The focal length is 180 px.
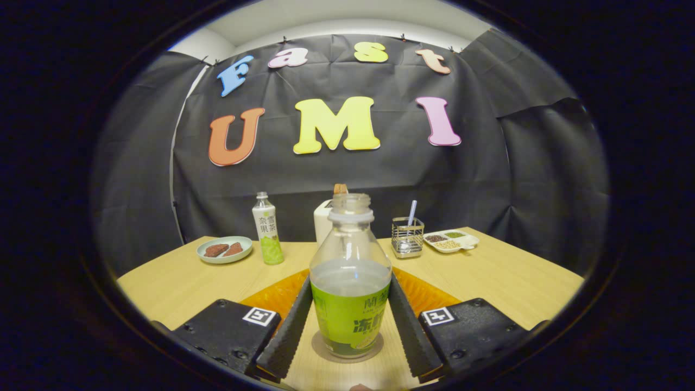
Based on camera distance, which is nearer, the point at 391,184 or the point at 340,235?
the point at 340,235

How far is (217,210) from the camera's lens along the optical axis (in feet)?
2.005

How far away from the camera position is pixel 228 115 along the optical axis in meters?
0.594

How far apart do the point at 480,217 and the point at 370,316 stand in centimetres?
83.3

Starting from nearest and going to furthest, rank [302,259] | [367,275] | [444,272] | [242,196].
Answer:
[367,275], [444,272], [302,259], [242,196]

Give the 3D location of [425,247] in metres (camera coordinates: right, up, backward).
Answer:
(0.217, -0.167, -0.471)

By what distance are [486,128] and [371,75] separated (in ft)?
2.170

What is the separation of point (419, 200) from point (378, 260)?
0.610 m

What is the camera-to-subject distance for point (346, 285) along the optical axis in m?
0.098

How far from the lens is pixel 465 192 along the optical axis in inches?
26.19

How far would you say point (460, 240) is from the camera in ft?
1.493

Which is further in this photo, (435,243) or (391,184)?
(391,184)

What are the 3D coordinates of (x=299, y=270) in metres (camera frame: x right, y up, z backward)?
(-0.128, -0.201, -0.382)

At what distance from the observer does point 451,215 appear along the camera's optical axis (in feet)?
2.210

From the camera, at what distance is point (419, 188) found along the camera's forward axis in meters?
0.661

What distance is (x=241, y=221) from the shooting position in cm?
62.3

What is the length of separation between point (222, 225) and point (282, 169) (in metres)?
0.410
